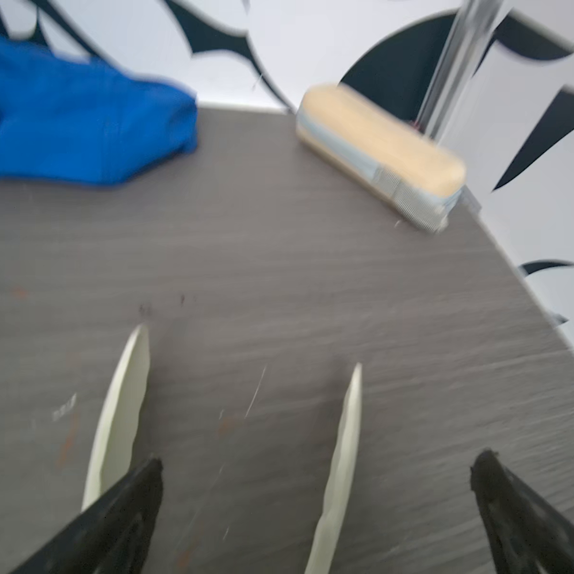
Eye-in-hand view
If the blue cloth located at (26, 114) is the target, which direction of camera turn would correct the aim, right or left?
Left
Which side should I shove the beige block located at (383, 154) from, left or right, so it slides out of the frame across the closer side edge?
Left
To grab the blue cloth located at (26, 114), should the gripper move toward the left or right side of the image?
Left
